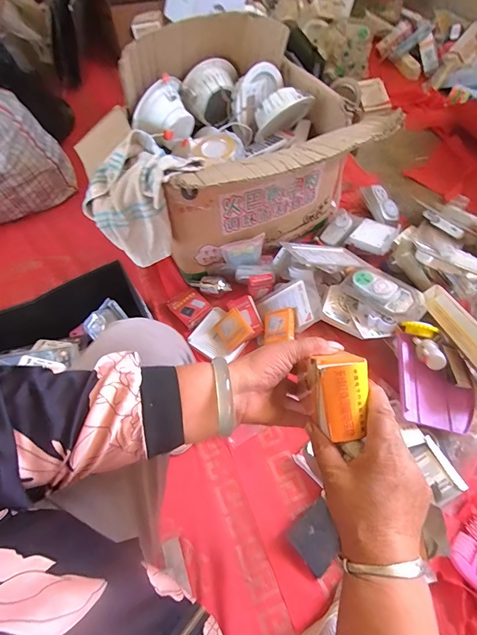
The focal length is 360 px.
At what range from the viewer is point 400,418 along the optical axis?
0.74m

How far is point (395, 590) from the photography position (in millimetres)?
246

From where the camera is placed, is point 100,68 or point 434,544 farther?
point 100,68

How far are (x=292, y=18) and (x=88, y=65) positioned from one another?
2.851ft

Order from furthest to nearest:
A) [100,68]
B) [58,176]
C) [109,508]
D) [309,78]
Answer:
[100,68], [58,176], [309,78], [109,508]

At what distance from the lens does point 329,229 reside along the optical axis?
1056 mm

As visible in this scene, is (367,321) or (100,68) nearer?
(367,321)

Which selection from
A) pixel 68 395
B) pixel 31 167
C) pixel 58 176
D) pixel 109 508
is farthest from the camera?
pixel 58 176

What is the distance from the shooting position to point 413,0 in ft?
6.41

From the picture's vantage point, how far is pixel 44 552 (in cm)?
22.7

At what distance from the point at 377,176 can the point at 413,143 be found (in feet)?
0.72

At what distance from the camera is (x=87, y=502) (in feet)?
1.23

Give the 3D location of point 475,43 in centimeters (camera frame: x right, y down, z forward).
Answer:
(93.3, -107.9, 141.0)

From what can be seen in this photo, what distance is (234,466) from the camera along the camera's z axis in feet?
2.58

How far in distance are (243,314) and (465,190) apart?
0.84 m

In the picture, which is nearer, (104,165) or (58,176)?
(104,165)

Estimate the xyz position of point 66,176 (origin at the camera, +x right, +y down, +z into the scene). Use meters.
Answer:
(-0.586, -0.482, 1.223)

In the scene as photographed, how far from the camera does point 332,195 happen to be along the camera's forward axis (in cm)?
96.7

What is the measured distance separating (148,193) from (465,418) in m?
0.81

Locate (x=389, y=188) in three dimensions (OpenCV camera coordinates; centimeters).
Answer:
(51.0, -43.5, 120.7)

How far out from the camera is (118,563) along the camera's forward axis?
26.3cm

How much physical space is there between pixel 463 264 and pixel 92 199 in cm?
83.4

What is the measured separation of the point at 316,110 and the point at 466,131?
0.73 metres
